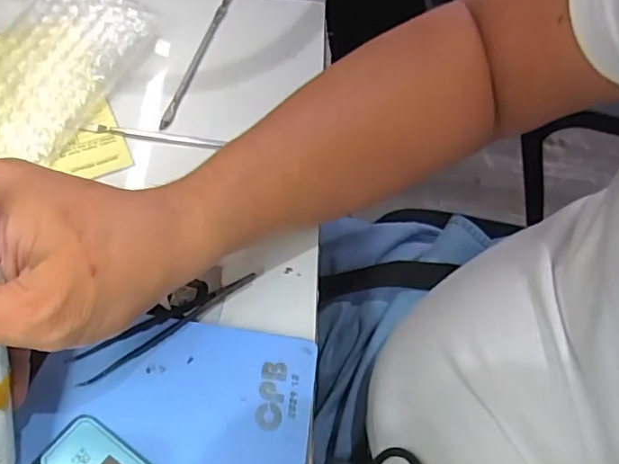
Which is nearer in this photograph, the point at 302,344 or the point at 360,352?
the point at 302,344

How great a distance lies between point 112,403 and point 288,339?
0.100 metres

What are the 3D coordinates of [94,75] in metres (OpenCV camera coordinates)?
(-0.147, -0.106, 0.383)

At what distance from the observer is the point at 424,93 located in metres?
0.341

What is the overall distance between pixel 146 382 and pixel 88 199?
117 mm

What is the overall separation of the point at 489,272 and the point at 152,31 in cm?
28.9

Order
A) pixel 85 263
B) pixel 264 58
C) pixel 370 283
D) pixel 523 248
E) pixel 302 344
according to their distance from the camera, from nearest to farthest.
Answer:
pixel 85 263
pixel 302 344
pixel 523 248
pixel 264 58
pixel 370 283

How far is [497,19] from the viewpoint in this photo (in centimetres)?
34.9

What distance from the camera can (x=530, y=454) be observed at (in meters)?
0.307

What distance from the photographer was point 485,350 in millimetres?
343

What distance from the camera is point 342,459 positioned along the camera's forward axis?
0.440 m

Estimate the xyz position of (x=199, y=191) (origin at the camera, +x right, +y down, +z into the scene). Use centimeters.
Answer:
(-5.1, -1.8, 26.1)

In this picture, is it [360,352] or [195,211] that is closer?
[195,211]

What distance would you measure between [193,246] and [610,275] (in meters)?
0.197

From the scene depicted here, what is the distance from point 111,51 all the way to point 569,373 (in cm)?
34.4

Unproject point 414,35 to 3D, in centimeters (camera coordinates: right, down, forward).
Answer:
(6.2, -11.8, 35.7)

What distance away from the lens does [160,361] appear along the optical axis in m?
0.303

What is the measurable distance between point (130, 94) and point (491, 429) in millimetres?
320

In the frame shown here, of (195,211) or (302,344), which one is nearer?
(195,211)

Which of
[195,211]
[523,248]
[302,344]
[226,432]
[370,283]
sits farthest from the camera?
[370,283]

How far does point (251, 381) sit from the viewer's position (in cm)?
30.5

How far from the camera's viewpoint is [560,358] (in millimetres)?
309

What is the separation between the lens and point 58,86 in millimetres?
374
